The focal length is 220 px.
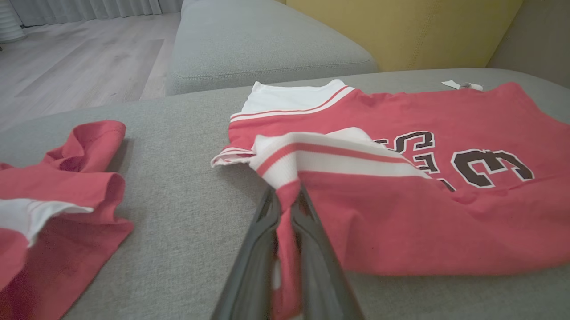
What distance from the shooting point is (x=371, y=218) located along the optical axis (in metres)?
0.117

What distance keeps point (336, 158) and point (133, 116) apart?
280 millimetres

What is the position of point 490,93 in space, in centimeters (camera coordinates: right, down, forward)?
(30.0, -11.2, 30.3)

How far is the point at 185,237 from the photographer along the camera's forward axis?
15.0 centimetres

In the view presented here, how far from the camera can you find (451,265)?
12.1cm

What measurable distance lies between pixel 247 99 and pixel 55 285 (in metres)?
0.250

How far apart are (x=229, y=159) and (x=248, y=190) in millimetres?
34

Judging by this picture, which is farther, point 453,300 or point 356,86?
point 356,86

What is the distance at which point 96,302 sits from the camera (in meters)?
0.122

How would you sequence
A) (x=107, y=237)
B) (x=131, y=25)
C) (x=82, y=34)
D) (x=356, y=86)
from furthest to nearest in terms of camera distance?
(x=131, y=25) → (x=82, y=34) → (x=356, y=86) → (x=107, y=237)

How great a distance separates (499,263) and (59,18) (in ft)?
13.963

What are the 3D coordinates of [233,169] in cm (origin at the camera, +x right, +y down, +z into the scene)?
(-4.7, 0.0, 19.5)

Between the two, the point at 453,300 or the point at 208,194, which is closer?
the point at 453,300

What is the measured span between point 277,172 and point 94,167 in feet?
0.529

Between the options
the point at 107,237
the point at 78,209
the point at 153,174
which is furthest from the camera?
the point at 153,174

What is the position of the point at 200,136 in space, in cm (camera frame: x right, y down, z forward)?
(-9.0, -3.5, 23.0)

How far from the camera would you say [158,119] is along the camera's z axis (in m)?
0.260

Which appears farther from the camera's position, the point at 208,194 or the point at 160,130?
the point at 160,130

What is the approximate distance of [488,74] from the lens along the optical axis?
417mm

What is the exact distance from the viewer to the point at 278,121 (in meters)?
0.232

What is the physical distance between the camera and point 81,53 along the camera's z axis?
1.621 m

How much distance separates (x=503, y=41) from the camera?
1.879 ft

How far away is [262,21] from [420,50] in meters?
0.500
